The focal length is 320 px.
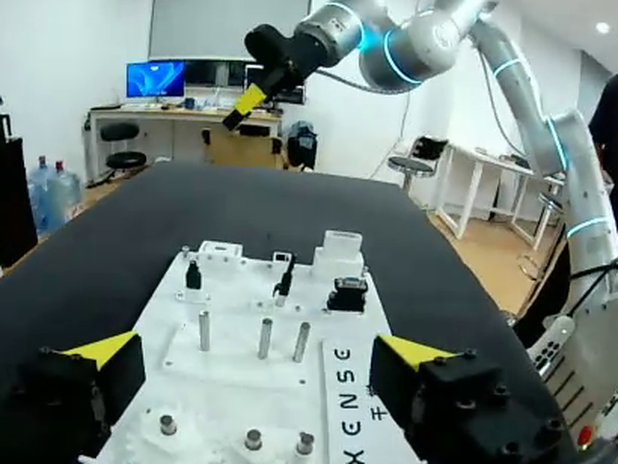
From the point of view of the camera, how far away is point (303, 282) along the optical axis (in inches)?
14.82

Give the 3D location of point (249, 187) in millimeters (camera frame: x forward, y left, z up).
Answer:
(695, 132, 99)

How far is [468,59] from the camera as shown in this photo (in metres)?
2.375

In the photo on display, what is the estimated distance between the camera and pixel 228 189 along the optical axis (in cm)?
66.7

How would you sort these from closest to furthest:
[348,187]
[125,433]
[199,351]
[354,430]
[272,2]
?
[125,433], [354,430], [199,351], [348,187], [272,2]

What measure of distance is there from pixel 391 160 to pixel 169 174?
1.878 meters

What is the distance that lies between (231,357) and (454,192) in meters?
3.132

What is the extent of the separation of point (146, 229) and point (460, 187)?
3.063 meters

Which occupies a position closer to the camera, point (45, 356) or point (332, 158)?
point (45, 356)

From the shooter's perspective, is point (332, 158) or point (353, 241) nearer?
point (353, 241)

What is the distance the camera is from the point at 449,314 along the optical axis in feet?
1.184

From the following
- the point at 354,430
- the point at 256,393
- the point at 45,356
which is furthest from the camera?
the point at 256,393

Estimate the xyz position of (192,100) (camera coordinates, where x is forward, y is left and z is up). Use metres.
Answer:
(2.339, 0.938, 1.099)

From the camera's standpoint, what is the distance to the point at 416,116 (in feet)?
9.226

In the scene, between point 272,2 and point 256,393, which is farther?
point 272,2

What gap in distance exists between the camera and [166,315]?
0.281 meters

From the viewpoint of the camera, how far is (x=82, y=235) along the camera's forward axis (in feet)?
1.284

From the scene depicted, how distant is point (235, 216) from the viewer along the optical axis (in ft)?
1.785

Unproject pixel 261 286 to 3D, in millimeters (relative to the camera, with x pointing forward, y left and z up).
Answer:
(355, 53, -63)

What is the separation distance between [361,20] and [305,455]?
1.854ft

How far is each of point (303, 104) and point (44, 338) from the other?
2.932 meters

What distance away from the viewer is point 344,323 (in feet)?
1.046

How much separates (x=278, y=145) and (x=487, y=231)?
2.490m
